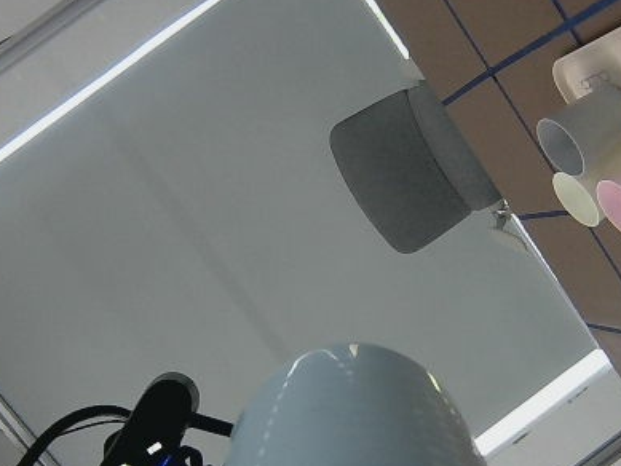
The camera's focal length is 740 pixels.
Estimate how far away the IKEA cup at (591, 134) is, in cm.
82.4
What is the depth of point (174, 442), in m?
0.369
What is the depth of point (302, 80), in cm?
212.5
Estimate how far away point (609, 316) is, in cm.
122.9
